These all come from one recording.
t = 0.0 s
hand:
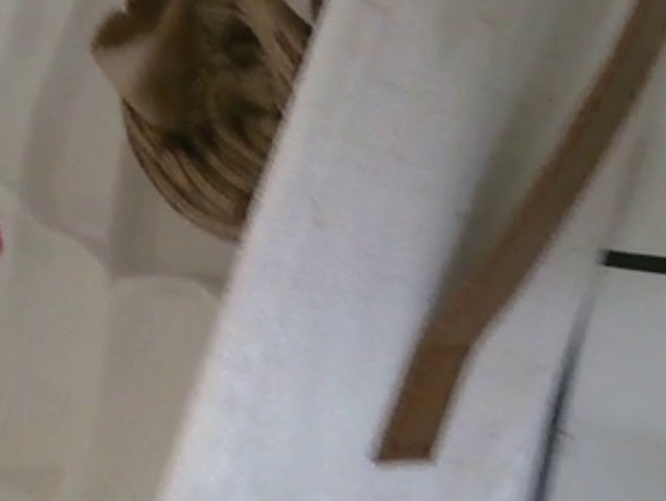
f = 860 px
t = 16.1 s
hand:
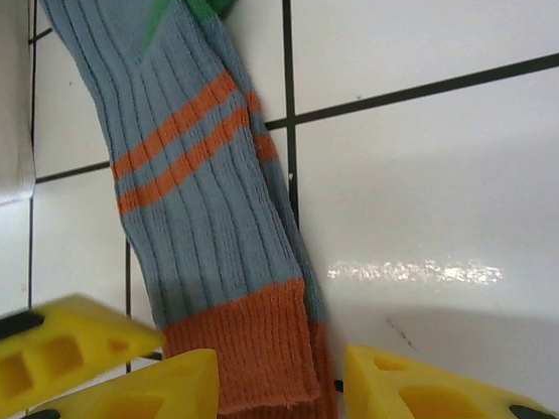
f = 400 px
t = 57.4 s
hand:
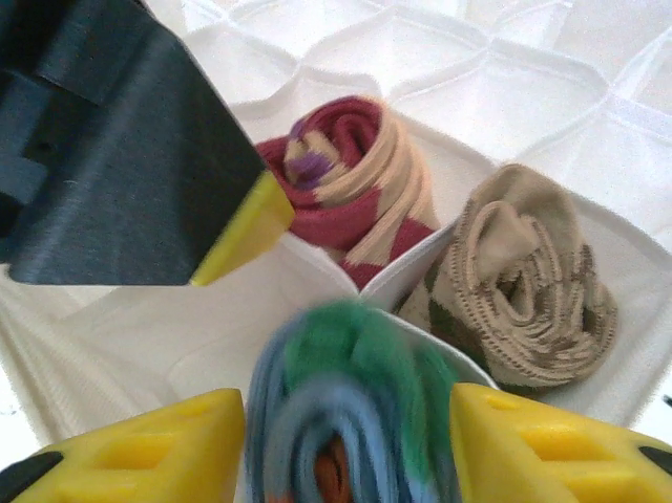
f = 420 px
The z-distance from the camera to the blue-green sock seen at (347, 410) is 108 millimetres.
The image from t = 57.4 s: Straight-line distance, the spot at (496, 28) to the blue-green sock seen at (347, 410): 245 millimetres.
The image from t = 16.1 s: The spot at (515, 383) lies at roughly 113 millimetres from the camera.
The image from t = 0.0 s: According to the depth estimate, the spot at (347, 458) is 149 millimetres from the camera.
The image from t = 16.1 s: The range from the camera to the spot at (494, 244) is 119 millimetres.
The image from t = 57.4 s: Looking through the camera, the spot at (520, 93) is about 208 millimetres away.
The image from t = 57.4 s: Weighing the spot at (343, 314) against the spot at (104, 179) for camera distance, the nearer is the spot at (104, 179).
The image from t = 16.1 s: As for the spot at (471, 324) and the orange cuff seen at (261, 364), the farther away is the orange cuff seen at (261, 364).
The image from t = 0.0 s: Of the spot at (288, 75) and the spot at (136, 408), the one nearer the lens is the spot at (288, 75).
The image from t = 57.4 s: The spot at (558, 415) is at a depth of 72 millimetres.
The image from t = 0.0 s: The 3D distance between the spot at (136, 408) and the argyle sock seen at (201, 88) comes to 114 millimetres.
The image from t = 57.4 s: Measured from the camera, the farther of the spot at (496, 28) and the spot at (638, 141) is the spot at (496, 28).
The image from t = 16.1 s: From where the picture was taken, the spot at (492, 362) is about 117 millimetres away.
